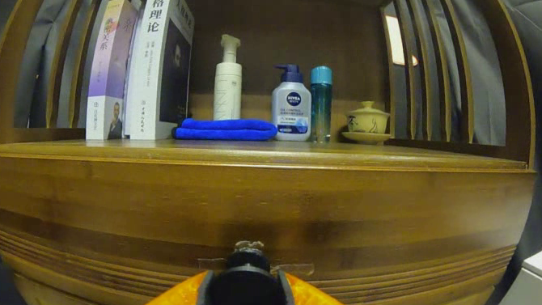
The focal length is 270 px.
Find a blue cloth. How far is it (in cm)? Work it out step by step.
Position in the image: (219, 129)
Edge pixels: (175, 129), (276, 129)
Size in the image = 276 - 175 = 101 px
Physical size ~ 13.7 cm
Distance from the camera = focal length * physical size / size in the image = 270 * 13.7 / 101 = 36.6 cm
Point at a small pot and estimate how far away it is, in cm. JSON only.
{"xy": [366, 118], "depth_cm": 41.3}
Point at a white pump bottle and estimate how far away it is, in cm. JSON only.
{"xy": [230, 69], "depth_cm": 39.7}
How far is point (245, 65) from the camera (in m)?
0.495
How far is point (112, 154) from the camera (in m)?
0.161
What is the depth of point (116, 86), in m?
0.314
